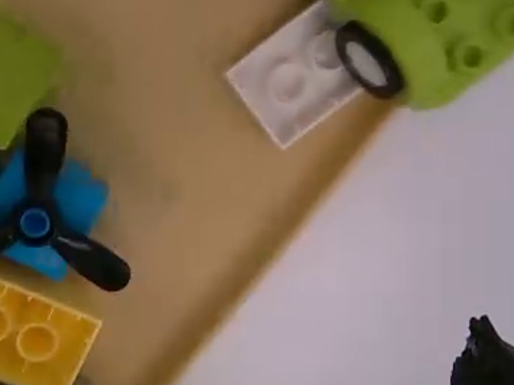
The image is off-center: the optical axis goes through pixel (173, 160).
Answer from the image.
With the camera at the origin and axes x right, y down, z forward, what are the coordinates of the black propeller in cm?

(-4.1, 1.9, 16.8)

